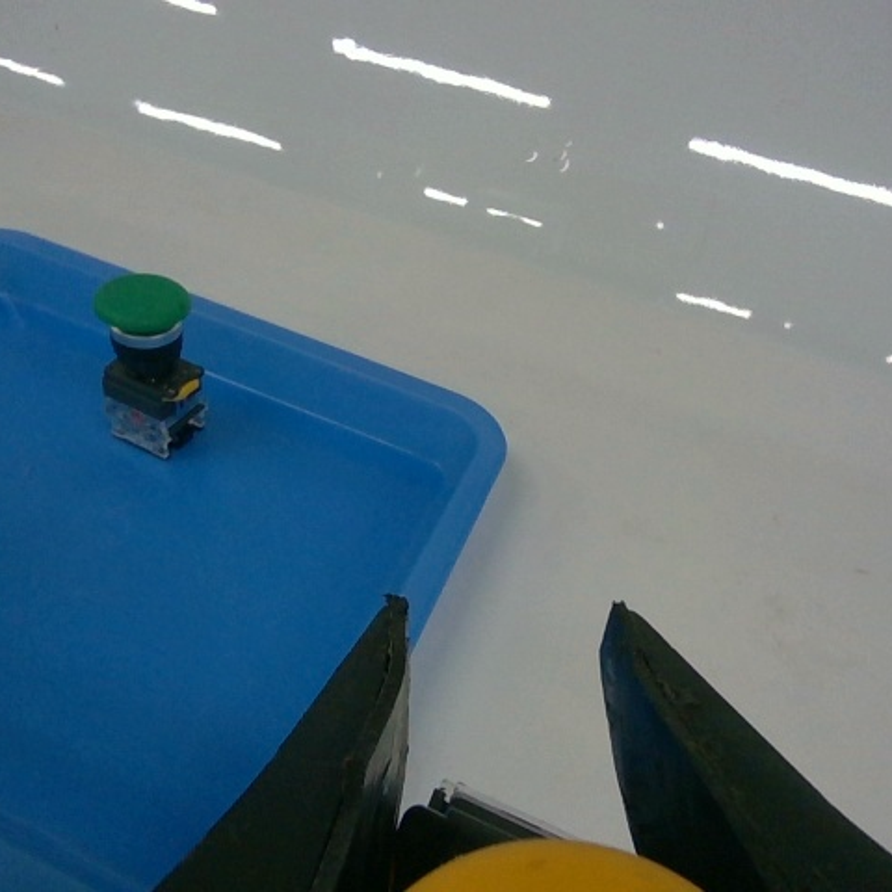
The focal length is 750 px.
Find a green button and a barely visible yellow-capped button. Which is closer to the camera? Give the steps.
Green button: pixel (147, 305), depth ≈ 30.1 cm
Barely visible yellow-capped button: pixel (534, 865), depth ≈ 6.0 cm
Depths: 6.0 < 30.1
Closer to the camera: barely visible yellow-capped button
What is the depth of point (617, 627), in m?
0.098
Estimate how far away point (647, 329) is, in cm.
50.7
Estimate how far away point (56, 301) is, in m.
0.403
